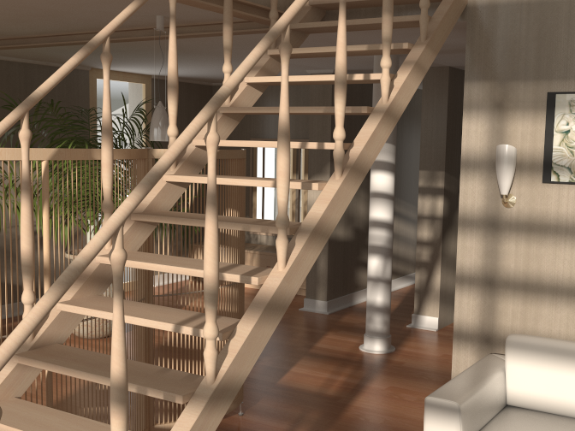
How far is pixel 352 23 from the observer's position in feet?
13.8

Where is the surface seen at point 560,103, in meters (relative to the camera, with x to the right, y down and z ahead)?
(1.46, -0.60, 4.00)

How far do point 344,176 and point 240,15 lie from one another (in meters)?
1.58

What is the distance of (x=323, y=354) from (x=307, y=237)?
3268mm

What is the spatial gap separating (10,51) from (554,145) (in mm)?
4700

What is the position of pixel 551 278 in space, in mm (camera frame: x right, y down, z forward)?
(1452, 346, 4095)

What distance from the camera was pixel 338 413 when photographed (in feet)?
15.6

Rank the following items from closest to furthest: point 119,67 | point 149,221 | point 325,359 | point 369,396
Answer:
point 149,221, point 369,396, point 325,359, point 119,67

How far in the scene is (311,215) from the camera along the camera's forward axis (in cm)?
309

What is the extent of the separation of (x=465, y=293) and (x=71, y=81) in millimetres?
4955

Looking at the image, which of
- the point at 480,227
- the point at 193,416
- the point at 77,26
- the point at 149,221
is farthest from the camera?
the point at 77,26

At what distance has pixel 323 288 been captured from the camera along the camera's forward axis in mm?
7585

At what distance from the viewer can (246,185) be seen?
337cm

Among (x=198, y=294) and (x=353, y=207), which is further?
(x=198, y=294)

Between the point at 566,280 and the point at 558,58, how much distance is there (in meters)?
1.19

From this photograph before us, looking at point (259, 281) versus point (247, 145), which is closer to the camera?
point (259, 281)

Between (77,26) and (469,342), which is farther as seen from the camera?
(77,26)

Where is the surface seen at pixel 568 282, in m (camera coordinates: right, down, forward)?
(1.53, 0.37, 4.05)

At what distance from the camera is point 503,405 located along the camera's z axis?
3742mm

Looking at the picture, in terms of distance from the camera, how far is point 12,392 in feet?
9.89

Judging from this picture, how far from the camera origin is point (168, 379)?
271cm

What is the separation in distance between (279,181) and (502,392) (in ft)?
5.70

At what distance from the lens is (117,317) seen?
7.23ft
